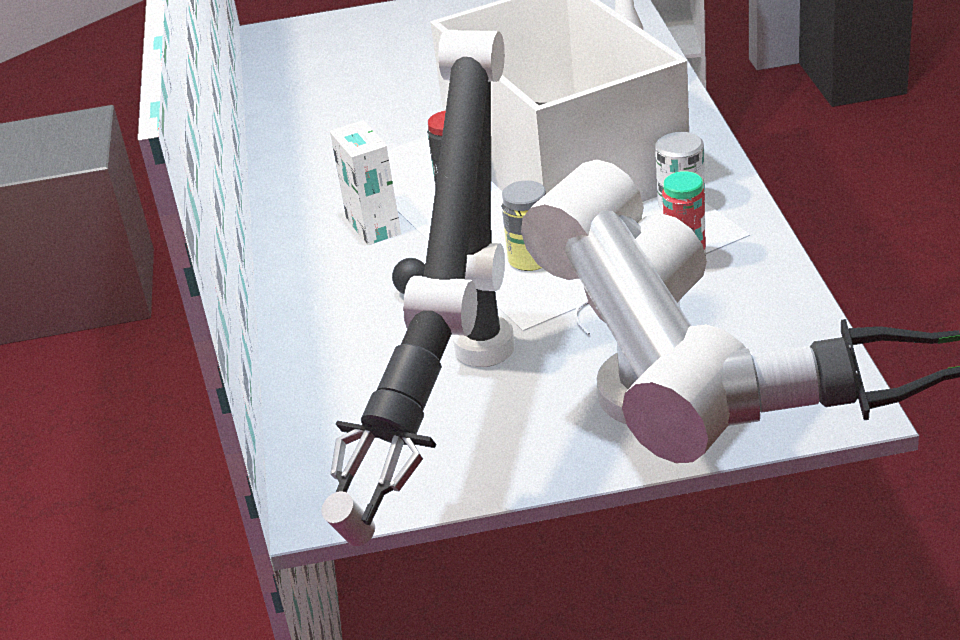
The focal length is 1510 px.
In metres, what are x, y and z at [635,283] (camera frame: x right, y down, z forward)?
(0.182, -0.043, 1.765)

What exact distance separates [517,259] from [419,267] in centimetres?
14.9

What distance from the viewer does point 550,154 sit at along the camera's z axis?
227.0 cm

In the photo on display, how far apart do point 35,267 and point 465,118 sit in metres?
2.126

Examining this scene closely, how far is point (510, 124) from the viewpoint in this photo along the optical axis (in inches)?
91.75

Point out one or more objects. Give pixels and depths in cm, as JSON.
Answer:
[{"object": "cylinder", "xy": [347, 518], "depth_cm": 162.5}]

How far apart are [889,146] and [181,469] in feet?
6.933

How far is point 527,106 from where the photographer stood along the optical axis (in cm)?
224.2

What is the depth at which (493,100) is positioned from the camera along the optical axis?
2362mm

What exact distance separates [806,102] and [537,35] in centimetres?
199.0

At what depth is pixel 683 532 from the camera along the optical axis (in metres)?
3.036

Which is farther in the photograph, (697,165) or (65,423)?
(65,423)

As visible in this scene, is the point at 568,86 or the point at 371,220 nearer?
the point at 371,220

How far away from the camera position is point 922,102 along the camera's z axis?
14.175 feet

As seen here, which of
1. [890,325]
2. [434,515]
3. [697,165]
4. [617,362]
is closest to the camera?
[434,515]

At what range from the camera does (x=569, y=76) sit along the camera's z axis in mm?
2671

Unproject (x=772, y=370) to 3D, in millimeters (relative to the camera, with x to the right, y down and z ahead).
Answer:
(320, 55, 1655)

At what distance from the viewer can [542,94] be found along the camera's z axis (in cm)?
266.5
